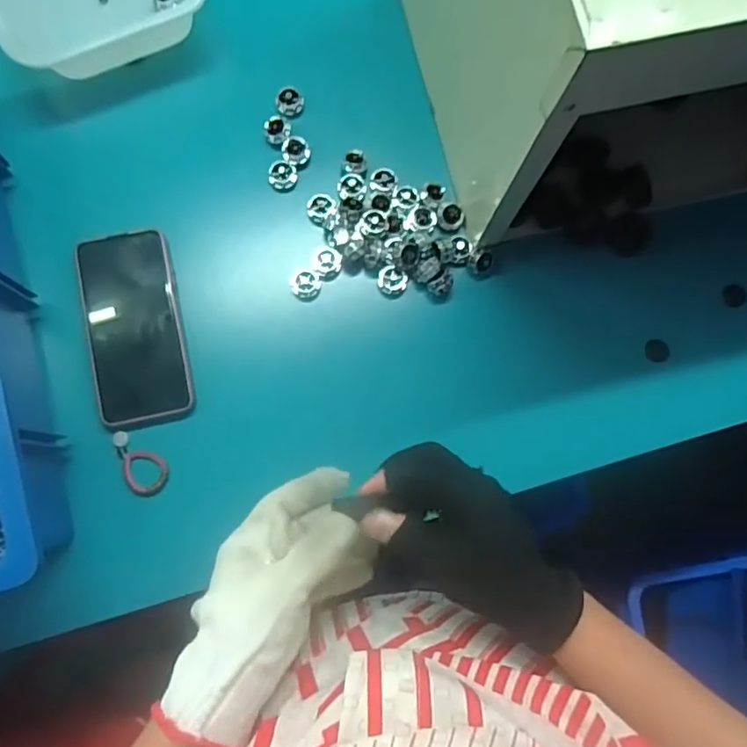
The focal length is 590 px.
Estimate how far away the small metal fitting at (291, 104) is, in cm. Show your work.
Edge pixels: (290, 86), (290, 118)
Physical span across the view ≈ 3.0 cm
Span in pixels = 118 - 86 = 32 px
Distance from the camera = focal length × physical span / span in pixels = 590 × 3.0 / 32 = 55.3 cm
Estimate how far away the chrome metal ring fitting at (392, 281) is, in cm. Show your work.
Edge pixels: (392, 264), (392, 298)
Physical span across the view ≈ 3.0 cm
Span in pixels = 298 - 264 = 34 px
Distance from the camera = focal length × physical span / span in pixels = 590 × 3.0 / 34 = 52.1 cm
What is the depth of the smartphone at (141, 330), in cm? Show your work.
Edge pixels: (119, 235), (150, 424)
Physical span across the view ≈ 16.6 cm
Span in pixels = √((150 - 119)² + (424 - 235)²) = 192 px
Distance from the camera = focal length × physical span / span in pixels = 590 × 16.6 / 192 = 51.0 cm
